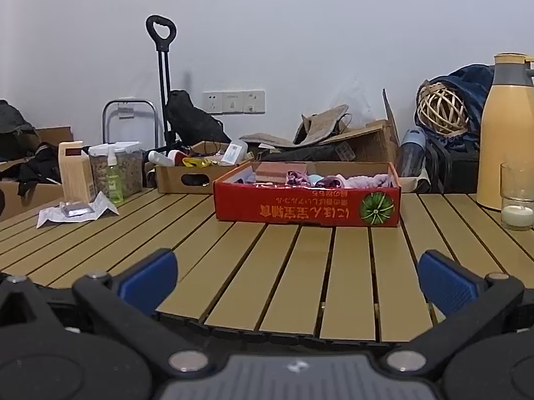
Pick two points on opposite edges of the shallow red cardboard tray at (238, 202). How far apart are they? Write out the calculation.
True span ≈ 31.7 cm
Edges: (214, 193), (400, 194)
Apparent span = √((400 - 214)² + (194 - 193)²) = 186 px
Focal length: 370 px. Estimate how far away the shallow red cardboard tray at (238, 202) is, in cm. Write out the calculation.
Depth = focal length · true span / apparent span = 370 · 31.7 / 186 = 63.1 cm
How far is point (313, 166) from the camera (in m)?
0.826
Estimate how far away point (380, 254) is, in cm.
50.1
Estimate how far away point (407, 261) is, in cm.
47.1
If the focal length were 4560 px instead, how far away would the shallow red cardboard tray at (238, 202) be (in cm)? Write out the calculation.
Depth = focal length · true span / apparent span = 4560 · 31.7 / 186 = 777.2 cm
